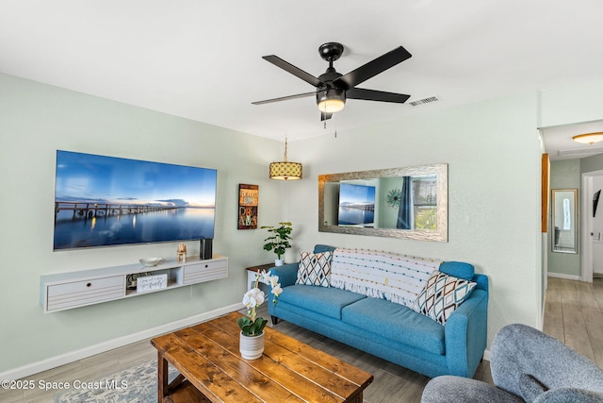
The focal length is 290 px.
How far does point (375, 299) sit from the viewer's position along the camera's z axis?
3055 mm

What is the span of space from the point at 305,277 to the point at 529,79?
9.58 ft

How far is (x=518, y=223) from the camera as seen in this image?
8.80ft

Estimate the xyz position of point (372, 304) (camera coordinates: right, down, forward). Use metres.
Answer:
(0.70, 1.01, 2.89)

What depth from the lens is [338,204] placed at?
13.5ft

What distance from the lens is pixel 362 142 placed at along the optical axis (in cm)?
386

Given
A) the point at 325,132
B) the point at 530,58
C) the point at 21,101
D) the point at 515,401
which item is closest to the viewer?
the point at 515,401

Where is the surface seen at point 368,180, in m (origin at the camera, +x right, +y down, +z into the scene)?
(0.87, -0.27, 3.82)

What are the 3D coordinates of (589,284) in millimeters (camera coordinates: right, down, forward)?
(5394, 1554, 5527)

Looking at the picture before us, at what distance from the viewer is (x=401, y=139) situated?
348 centimetres

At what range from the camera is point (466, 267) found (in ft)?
9.07

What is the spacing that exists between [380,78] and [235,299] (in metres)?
3.29

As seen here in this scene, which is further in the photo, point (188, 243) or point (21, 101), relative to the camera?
point (188, 243)

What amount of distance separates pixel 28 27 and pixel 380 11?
2133mm

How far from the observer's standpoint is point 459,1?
5.03 feet

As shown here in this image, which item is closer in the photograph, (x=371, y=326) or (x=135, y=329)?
(x=371, y=326)

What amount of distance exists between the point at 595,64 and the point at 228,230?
3923mm

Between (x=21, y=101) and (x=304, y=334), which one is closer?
(x=21, y=101)

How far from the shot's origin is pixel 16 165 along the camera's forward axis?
249 cm

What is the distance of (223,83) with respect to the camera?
8.57 ft

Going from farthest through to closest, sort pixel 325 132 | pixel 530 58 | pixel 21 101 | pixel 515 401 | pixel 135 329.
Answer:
pixel 325 132
pixel 135 329
pixel 21 101
pixel 530 58
pixel 515 401

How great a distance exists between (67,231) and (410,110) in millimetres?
3600

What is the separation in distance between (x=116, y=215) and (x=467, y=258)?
3.54 metres
